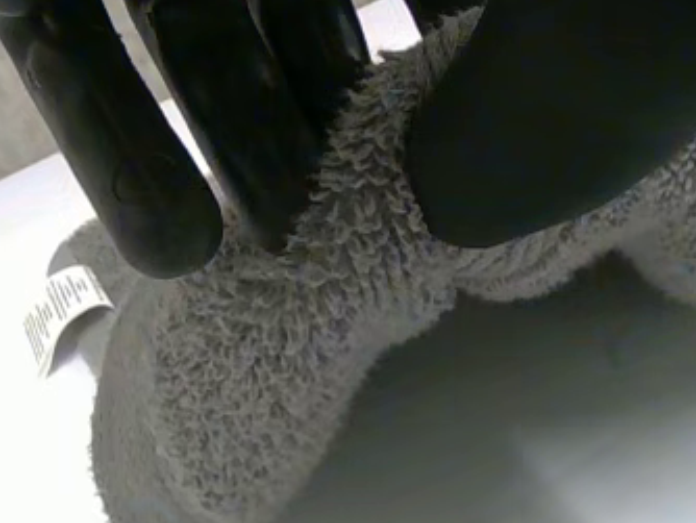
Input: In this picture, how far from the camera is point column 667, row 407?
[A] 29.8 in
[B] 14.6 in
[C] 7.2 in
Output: [C]
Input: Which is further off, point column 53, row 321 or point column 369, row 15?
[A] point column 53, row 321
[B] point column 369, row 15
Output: [B]
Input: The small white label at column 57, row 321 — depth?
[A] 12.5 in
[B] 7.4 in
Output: [A]
